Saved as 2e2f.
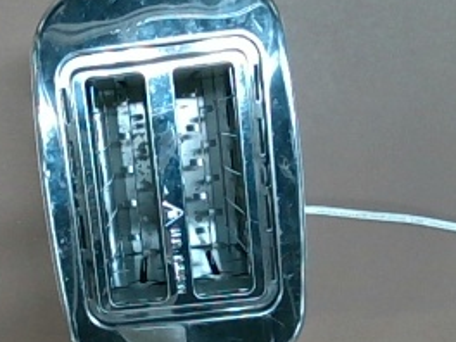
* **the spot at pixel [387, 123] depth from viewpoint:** 0.594 m
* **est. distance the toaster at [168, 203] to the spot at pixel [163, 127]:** 0.046 m
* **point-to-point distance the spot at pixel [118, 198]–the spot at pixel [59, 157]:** 0.050 m
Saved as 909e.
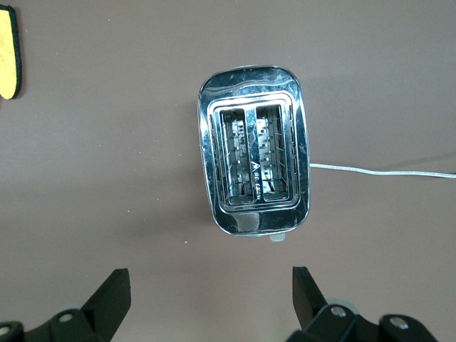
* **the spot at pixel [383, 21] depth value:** 0.524 m
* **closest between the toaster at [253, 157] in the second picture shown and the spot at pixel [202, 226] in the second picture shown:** The toaster at [253, 157] in the second picture shown
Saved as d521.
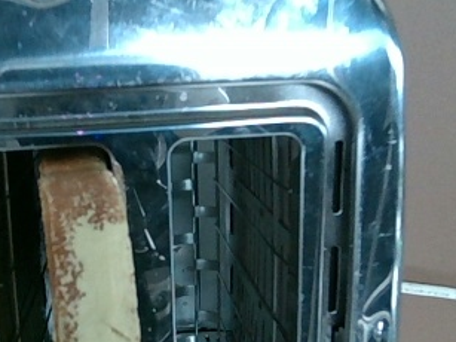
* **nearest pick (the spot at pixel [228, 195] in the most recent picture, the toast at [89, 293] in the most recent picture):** The toast at [89, 293] in the most recent picture
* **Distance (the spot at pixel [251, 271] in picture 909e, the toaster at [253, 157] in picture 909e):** 0.324 m
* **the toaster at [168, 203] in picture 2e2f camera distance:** 0.407 m
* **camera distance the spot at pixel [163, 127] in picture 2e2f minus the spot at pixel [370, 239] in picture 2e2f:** -0.199 m
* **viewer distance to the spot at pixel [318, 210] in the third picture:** 0.167 m
